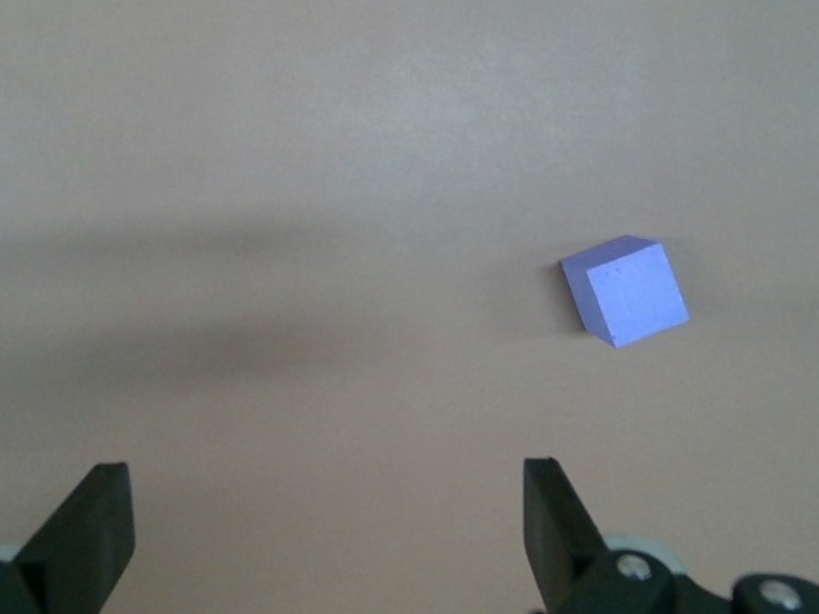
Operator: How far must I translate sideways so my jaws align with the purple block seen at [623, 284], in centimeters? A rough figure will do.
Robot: right by 19
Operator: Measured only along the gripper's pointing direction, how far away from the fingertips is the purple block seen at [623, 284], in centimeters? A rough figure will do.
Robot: 31
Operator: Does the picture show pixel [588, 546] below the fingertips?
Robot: yes
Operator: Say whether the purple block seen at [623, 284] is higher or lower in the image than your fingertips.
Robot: higher
